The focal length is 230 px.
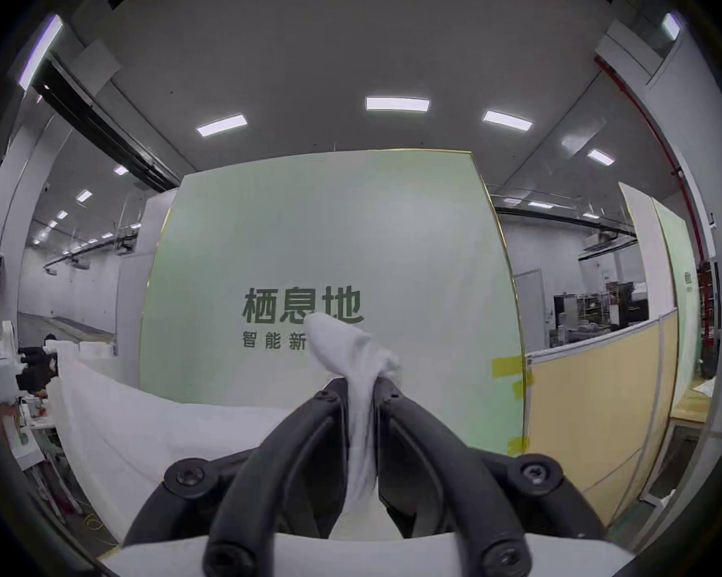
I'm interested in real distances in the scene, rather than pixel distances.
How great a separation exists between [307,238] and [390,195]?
277 millimetres

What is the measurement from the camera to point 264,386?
0.495 m

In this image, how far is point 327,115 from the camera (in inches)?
143.39

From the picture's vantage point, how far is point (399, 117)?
3.726m

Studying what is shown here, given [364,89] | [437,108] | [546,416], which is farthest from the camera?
[437,108]

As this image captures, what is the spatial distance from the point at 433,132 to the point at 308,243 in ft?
16.371

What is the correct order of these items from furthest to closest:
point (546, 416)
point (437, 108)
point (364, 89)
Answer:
point (437, 108) → point (364, 89) → point (546, 416)

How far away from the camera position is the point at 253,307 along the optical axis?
55.2 cm

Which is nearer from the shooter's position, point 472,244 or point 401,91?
point 472,244

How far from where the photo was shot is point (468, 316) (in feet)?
1.769

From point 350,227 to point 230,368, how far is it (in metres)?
0.494

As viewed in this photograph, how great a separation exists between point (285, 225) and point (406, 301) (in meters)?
0.395

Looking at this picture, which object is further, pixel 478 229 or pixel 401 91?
pixel 401 91

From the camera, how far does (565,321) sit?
173.14 inches

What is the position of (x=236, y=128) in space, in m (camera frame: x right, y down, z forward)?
(-2.655, -3.332, 3.608)

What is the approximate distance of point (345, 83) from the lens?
2.949 meters

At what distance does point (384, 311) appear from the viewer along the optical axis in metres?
0.548

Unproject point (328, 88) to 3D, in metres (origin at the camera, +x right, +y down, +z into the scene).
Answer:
(-0.605, -3.530, 3.025)

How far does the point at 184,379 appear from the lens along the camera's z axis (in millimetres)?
488

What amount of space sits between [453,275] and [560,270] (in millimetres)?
6225

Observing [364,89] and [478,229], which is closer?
[478,229]

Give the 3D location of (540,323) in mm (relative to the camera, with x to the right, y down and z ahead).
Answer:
(1226, 249, 1255)

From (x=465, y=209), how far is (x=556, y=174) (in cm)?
686.0
